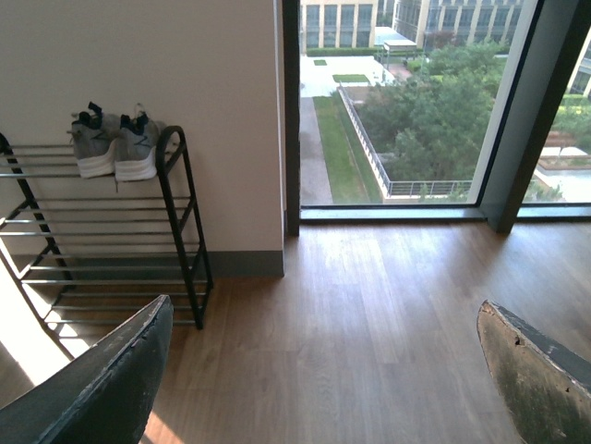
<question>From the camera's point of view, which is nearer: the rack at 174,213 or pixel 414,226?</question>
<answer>The rack at 174,213.</answer>
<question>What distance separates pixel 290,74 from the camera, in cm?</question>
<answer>About 112.8 centimeters.</answer>
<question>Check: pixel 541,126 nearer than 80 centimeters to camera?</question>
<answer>Nope.</answer>
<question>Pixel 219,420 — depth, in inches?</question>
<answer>About 33.5 inches.</answer>
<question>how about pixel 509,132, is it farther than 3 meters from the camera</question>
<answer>Nope.</answer>
